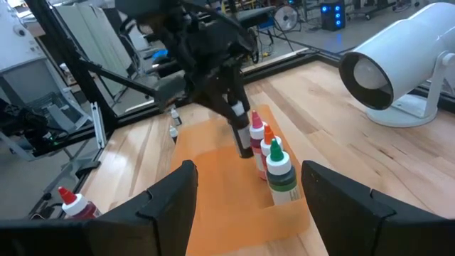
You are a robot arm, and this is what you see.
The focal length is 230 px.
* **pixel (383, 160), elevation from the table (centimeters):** 0.0
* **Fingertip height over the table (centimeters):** 20.3
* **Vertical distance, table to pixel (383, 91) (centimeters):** 7.2
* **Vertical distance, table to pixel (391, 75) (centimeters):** 11.3
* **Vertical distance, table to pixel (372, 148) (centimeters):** 0.0
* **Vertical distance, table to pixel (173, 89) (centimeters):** 19.2
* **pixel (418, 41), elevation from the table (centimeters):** 13.9
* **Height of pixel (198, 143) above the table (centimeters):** 3.1
